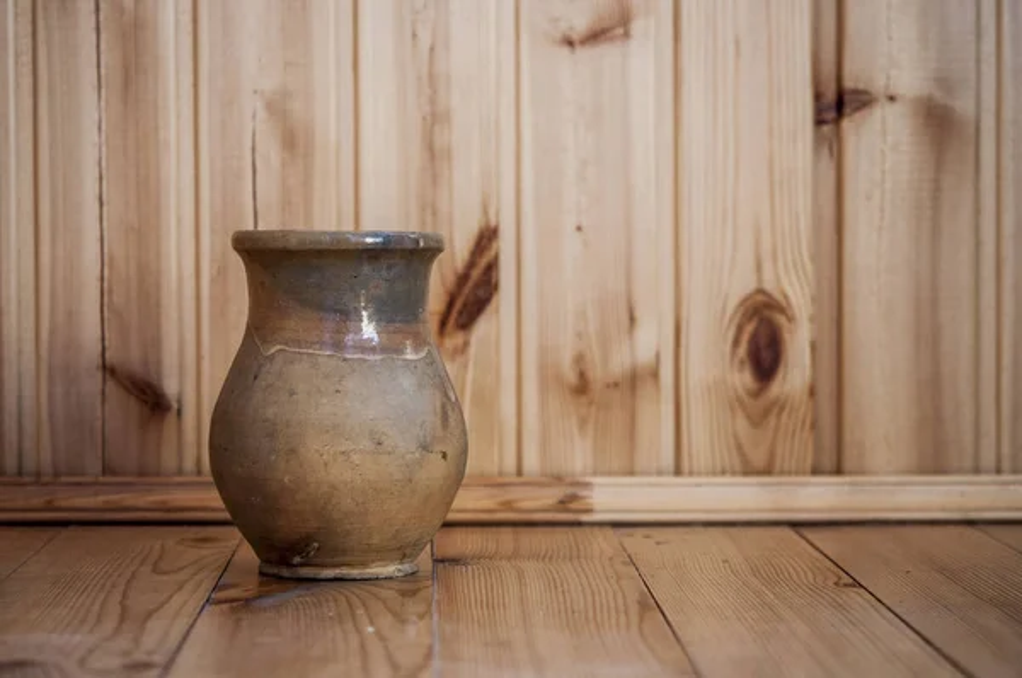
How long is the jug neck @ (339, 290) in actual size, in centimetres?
Approximately 11.4 cm

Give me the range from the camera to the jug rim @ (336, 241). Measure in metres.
Approximately 1.361 m

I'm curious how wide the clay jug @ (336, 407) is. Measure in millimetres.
Approximately 156 mm

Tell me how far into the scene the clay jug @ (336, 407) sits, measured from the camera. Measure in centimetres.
Approximately 136.4 cm

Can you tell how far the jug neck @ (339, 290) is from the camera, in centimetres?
Approximately 137.8 cm

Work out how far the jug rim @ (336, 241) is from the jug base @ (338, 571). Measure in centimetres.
Approximately 21.3 cm

